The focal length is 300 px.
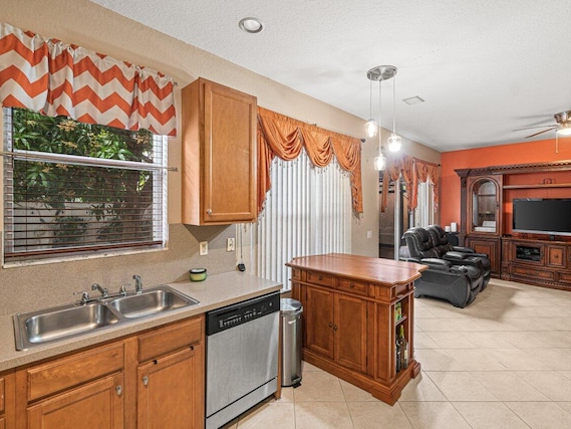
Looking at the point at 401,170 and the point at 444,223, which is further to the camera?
the point at 444,223

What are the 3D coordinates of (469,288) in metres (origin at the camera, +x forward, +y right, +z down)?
(4.33, 2.64, 1.07)

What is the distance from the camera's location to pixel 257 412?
2196 millimetres

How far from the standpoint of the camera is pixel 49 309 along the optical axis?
176cm

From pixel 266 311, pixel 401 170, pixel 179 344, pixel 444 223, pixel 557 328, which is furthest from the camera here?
pixel 444 223

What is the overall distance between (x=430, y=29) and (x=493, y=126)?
3.52 metres

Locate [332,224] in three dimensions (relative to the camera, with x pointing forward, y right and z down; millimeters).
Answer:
(3931, 615, 133)

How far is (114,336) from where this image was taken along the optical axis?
1.50 metres

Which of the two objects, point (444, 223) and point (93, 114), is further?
point (444, 223)

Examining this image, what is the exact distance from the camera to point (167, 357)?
1705 mm

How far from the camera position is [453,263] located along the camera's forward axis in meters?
4.93

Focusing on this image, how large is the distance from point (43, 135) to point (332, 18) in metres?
2.06

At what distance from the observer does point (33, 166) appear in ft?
5.97

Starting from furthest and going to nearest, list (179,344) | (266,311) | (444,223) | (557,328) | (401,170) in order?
(444,223), (401,170), (557,328), (266,311), (179,344)

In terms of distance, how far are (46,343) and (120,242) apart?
916 mm

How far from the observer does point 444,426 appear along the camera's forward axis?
2.08m

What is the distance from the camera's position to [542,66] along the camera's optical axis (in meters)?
2.85

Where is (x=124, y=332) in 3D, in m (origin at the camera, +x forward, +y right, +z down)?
(1.53, -0.82, 0.60)

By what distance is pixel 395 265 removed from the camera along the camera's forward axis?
2799mm

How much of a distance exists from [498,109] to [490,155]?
285 cm

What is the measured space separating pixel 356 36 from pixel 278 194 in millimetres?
1603

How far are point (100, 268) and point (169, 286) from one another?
470 millimetres

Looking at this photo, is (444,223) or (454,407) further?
(444,223)
